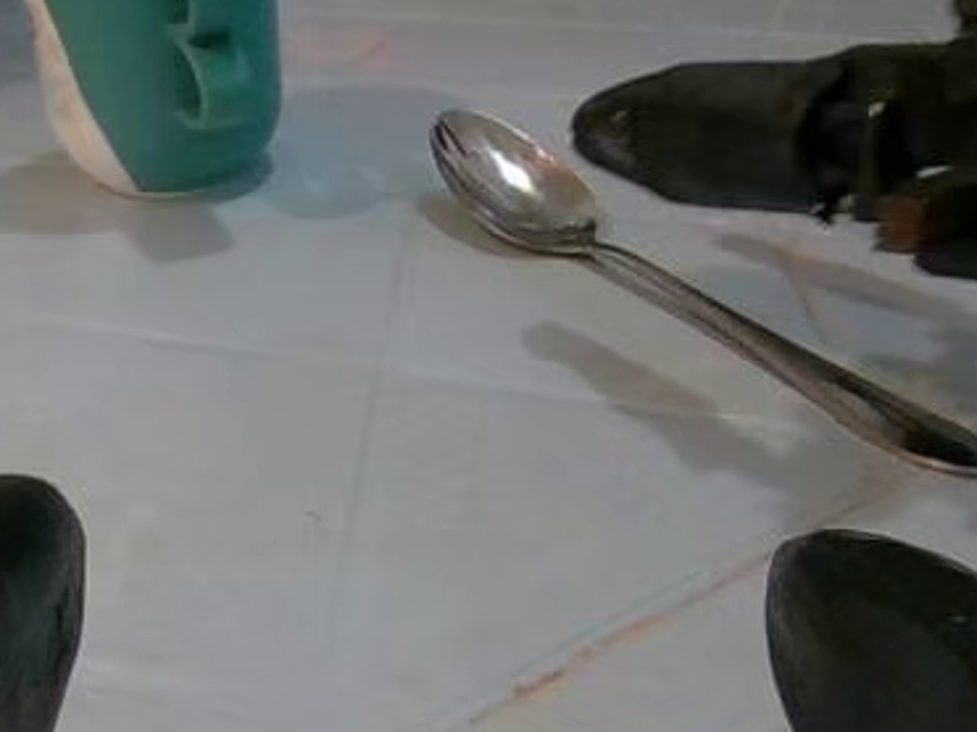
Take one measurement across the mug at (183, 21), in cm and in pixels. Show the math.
Actual size ≈ 7.1 cm
Endpoints: (33, 29), (278, 16)
Size in pixels = √((278 - 33)² + (29 - 16)²) = 245 px
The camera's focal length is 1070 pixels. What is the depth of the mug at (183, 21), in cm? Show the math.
Depth = focal length × actual size / size in pixels = 1070 × 7.1 / 245 = 31.0 cm
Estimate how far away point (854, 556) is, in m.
0.09
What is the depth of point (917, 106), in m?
0.19
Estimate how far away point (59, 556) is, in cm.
9.4
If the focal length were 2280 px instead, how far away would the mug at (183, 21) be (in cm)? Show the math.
Depth = focal length × actual size / size in pixels = 2280 × 7.1 / 245 = 66.1 cm
